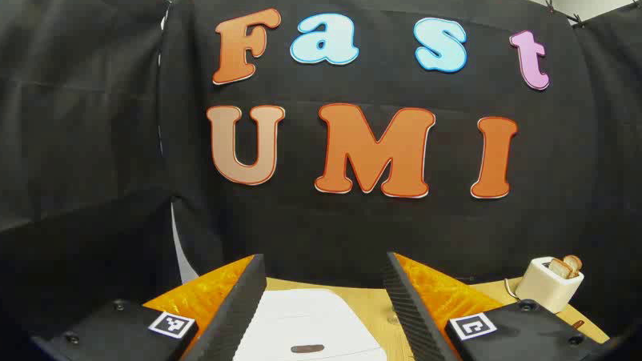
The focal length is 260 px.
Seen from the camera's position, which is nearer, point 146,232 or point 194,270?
point 146,232

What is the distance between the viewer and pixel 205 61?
0.839 metres

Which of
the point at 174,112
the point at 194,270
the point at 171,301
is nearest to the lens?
the point at 171,301

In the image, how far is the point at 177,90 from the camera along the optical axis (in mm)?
886

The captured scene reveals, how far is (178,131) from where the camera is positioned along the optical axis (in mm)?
921

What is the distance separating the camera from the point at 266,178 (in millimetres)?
875

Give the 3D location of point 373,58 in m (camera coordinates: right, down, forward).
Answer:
(0.171, -0.442, 0.727)

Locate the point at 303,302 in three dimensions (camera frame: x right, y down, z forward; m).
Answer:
(-0.039, 0.318, 0.525)

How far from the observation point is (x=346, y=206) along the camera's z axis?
833 millimetres

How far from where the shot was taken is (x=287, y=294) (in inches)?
21.15

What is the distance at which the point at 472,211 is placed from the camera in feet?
2.493

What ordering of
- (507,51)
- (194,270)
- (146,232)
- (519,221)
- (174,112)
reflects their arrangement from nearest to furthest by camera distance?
(507,51)
(519,221)
(146,232)
(174,112)
(194,270)

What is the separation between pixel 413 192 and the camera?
782mm

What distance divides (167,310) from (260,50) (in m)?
0.937

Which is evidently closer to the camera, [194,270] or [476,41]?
[476,41]

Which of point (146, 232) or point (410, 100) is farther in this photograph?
point (146, 232)

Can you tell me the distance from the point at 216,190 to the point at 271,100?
463mm

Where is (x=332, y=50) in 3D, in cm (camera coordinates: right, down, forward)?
(3.9, -48.5, 74.6)

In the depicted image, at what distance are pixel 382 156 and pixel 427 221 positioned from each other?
29.5cm

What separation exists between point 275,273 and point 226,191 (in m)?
0.413

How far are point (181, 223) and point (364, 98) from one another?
94.6 centimetres

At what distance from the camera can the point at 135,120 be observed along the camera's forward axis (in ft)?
2.472

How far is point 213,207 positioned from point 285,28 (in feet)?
2.802
